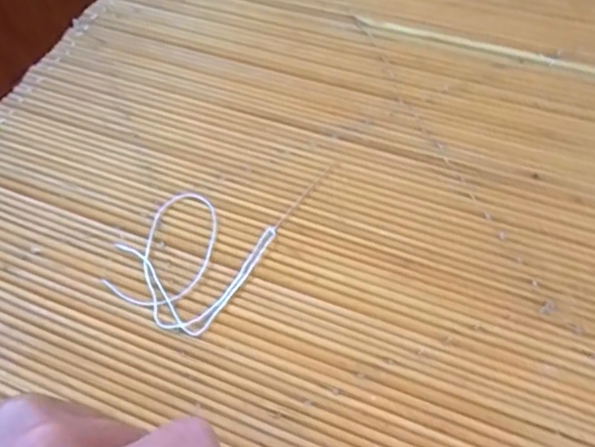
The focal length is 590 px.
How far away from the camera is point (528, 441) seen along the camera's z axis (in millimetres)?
256

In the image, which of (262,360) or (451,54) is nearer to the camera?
(262,360)

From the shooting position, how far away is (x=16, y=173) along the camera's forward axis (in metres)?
0.36

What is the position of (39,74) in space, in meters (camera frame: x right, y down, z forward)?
(-0.178, -0.103, 0.406)

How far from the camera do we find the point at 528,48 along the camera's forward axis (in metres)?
0.39

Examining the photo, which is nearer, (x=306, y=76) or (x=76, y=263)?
(x=76, y=263)

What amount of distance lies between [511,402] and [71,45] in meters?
0.37

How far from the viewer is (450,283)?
11.89 inches

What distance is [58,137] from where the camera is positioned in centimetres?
37.3

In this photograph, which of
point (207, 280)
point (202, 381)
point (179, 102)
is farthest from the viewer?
point (179, 102)

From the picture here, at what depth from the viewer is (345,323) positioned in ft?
0.97

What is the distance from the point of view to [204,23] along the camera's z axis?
1.410 ft

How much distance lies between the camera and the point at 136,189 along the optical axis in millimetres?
349

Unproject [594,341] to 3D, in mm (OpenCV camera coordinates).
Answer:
(140, 55, 278)

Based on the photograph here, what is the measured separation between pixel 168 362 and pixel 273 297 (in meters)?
0.06

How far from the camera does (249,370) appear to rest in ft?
0.93

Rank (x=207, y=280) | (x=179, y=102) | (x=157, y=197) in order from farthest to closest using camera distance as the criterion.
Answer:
(x=179, y=102)
(x=157, y=197)
(x=207, y=280)

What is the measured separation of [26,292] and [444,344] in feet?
0.72

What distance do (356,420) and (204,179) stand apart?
0.541 ft

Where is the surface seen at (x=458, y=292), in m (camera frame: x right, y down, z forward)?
(0.082, 0.035, 0.299)

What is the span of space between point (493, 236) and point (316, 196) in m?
0.10

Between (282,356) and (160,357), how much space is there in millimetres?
61

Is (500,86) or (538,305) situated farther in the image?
(500,86)
